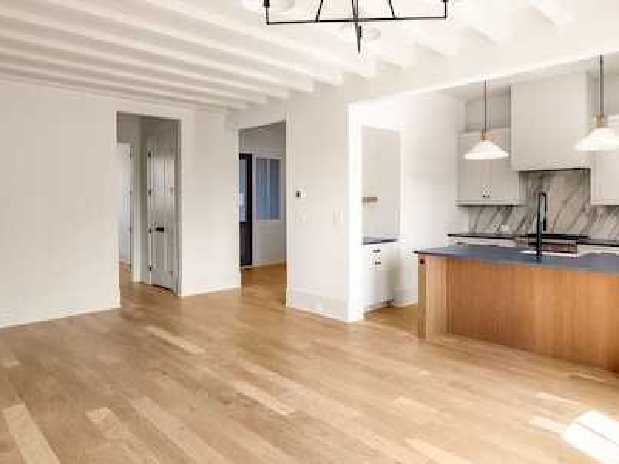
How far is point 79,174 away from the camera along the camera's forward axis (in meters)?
5.70

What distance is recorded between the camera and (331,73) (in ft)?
15.4

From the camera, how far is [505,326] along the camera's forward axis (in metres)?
4.03

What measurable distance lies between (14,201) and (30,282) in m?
0.93

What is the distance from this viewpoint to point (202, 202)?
6.84 m

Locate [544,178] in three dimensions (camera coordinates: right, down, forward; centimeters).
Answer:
(324, -74, 582)

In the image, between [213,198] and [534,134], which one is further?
[213,198]

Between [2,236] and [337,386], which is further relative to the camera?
[2,236]

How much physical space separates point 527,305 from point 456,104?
3702 millimetres

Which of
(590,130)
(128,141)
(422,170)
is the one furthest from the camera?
(128,141)

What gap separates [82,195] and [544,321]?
5.31m

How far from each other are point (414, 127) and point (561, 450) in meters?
4.36

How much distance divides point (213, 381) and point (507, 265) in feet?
8.85

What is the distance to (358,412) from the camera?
2.92 m

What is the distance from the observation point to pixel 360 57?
14.0ft

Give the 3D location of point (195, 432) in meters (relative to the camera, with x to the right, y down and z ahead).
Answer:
(-0.65, 1.16, 2.77)

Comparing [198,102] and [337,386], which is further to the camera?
[198,102]

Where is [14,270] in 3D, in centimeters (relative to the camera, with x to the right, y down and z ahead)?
(-321, 40, 536)

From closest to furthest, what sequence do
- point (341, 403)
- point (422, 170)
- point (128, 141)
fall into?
1. point (341, 403)
2. point (422, 170)
3. point (128, 141)

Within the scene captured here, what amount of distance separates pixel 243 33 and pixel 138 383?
9.03 feet

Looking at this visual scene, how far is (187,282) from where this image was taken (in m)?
6.68

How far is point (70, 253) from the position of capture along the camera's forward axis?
5708mm

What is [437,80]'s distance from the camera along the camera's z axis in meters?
3.94
